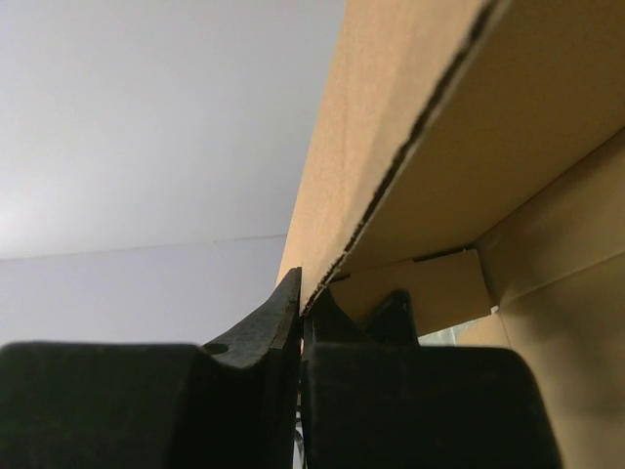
Find the distance between the point at (180,45) and the camera.
502 mm
Distance of the point at (252,73) from the lens?
560 mm
What depth does the camera see the point at (224,210) at?
827 mm
Between the point at (263,183) and the point at (266,28), which is further from where the shot was taken?
The point at (263,183)
Between the point at (120,452) and the point at (225,324), how much farther out is the latter?
775 mm
